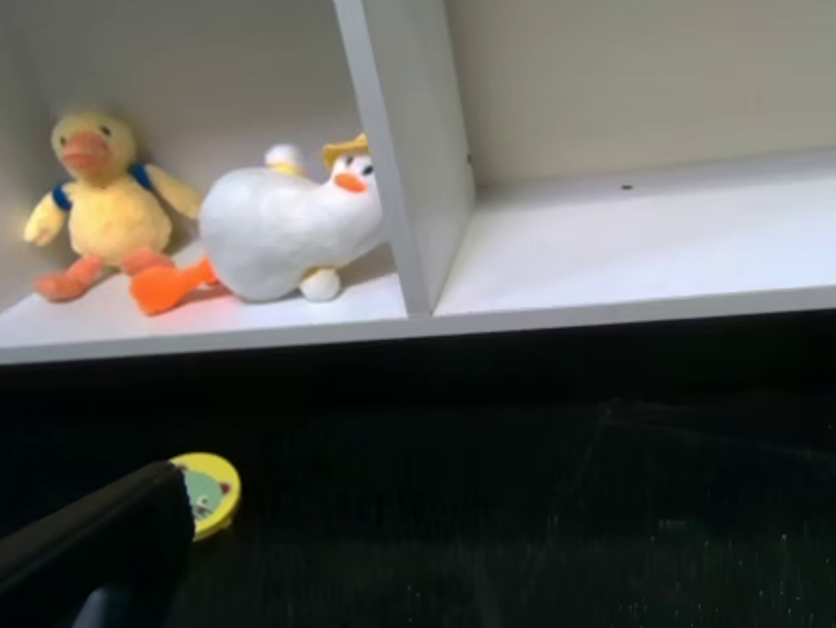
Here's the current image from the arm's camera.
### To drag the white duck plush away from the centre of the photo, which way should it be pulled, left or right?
Left

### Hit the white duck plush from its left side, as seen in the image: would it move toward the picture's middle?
Yes

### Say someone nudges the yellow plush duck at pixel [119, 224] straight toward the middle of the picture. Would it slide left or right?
Right

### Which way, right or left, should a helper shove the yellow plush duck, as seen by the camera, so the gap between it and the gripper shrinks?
Right

